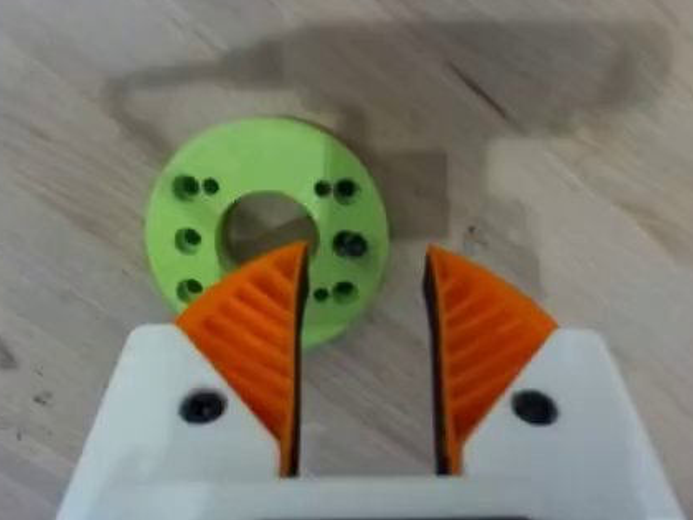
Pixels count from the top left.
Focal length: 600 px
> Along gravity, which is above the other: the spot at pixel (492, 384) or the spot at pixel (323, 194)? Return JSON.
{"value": "spot at pixel (492, 384)"}
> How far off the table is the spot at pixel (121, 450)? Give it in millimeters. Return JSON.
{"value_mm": 142}
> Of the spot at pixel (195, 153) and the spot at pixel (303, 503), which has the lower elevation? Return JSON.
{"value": "spot at pixel (195, 153)"}
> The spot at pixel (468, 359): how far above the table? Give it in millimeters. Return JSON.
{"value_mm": 118}
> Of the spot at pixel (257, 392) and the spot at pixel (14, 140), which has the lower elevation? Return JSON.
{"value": "spot at pixel (14, 140)"}
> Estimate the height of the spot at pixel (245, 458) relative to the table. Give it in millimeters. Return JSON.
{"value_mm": 145}
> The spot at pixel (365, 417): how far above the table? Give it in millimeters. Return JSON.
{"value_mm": 0}
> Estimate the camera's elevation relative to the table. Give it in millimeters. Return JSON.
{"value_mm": 236}
